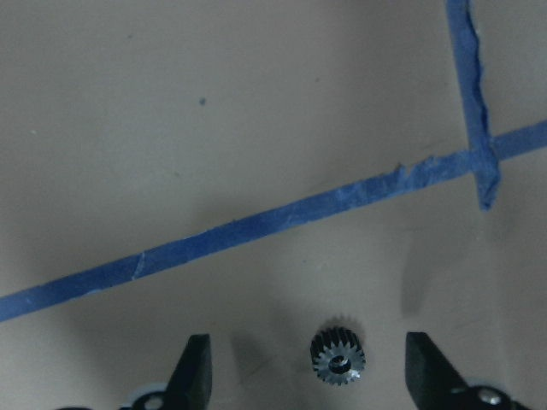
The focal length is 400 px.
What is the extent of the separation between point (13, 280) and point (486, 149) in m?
0.191

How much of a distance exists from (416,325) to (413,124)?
0.282 feet

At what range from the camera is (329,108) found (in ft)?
0.467

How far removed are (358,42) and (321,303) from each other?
102 mm

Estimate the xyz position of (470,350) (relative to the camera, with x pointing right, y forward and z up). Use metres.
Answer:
(0.086, 0.175, -0.064)

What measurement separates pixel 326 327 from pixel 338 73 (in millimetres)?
103

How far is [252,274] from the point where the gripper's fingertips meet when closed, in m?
0.037

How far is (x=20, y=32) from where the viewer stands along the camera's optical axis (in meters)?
0.131

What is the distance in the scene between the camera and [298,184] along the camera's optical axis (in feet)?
0.493

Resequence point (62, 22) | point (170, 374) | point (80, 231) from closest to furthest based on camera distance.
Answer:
1. point (62, 22)
2. point (80, 231)
3. point (170, 374)

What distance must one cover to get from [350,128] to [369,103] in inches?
0.43

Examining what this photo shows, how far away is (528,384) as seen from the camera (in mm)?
183

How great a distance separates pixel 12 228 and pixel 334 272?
12.6 cm

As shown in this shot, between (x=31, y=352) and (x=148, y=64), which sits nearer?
(x=148, y=64)

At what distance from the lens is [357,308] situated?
0.167 m

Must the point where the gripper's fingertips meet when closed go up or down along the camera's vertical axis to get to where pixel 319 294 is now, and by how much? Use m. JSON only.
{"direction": "up", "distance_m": 0.021}

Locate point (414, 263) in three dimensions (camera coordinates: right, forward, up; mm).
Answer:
(56, 162, -23)

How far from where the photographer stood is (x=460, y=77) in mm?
141

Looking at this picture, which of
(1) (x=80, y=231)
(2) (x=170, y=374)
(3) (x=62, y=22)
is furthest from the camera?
(2) (x=170, y=374)

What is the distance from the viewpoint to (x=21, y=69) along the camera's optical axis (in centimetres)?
13.4

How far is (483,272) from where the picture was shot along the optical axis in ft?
0.539

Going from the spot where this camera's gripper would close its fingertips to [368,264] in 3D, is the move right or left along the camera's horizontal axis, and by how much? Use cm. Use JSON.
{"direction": "right", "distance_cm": 2.5}

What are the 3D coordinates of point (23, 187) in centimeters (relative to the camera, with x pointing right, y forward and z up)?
(-9.3, 14.6, 0.7)

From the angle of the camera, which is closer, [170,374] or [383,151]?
[383,151]

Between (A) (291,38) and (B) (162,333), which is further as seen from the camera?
(B) (162,333)

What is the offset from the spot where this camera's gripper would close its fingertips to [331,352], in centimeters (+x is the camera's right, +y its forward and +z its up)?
(1.0, 0.2, -0.2)

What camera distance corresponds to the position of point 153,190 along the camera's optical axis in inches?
5.85
